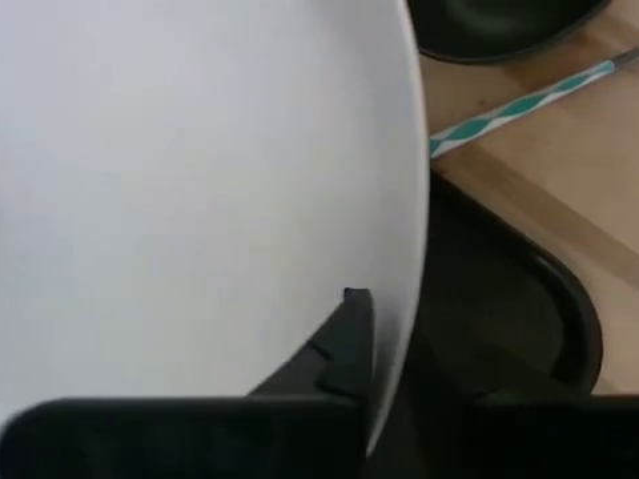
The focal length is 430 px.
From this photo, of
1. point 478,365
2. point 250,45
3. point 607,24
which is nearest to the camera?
point 478,365

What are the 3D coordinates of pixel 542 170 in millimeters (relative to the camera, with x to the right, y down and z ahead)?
(140, -43, 261)

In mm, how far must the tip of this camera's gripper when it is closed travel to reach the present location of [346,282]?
31

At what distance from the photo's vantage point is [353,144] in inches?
5.28

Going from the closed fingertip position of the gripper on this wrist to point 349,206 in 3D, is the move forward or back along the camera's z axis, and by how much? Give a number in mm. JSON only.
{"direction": "forward", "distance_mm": 30}

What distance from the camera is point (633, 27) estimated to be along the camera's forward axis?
231 millimetres

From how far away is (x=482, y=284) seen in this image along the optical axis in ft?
0.921

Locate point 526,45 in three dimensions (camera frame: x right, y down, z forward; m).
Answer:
(0.122, -0.114, 0.244)

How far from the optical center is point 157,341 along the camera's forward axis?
0.178 metres

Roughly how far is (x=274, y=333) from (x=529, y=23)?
0.233 metres

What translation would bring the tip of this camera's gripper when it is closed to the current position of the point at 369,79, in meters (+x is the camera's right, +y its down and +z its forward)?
(-0.004, -0.065, 0.017)

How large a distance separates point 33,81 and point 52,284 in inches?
3.25

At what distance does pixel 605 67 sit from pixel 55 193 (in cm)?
29.1

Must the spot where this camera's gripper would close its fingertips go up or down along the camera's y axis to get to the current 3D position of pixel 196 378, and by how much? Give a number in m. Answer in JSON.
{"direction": "down", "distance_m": 0.034}

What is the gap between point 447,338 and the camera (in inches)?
3.06

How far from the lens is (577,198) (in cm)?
25.2

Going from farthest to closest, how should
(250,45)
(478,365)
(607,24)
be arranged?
1. (607,24)
2. (250,45)
3. (478,365)

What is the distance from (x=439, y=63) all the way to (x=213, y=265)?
217 millimetres

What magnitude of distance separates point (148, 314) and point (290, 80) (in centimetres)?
10.8

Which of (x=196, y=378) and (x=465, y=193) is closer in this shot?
(x=196, y=378)

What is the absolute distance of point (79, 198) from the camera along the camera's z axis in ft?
0.605

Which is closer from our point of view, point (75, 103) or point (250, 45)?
point (250, 45)

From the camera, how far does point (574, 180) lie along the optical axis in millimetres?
252

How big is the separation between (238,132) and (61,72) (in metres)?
0.082

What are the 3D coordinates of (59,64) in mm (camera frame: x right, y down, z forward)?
(-102, -69, 178)

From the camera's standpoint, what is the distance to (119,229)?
18.2 centimetres

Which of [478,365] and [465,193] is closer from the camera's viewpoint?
[478,365]
